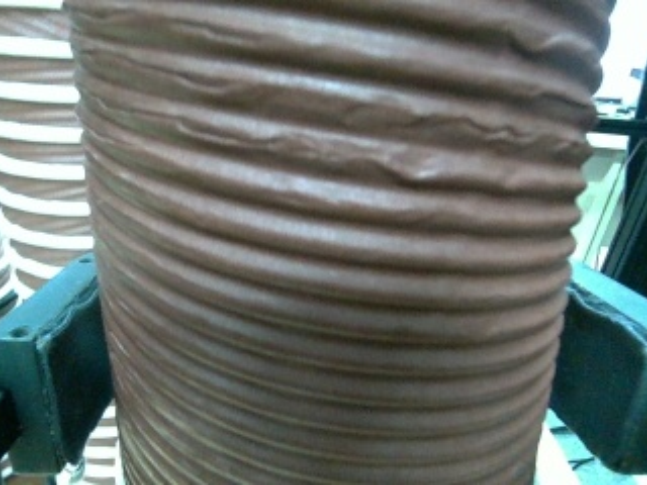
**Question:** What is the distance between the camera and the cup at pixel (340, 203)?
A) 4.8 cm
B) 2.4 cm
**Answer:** A) 4.8 cm

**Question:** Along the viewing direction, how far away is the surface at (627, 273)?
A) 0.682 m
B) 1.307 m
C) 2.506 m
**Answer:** B) 1.307 m

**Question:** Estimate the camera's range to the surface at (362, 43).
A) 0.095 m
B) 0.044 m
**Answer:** B) 0.044 m

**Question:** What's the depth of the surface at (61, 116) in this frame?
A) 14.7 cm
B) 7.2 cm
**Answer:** A) 14.7 cm

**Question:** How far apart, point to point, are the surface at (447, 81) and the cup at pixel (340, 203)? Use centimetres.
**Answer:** 1.7 cm

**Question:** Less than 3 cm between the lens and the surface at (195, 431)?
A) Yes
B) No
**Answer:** B) No

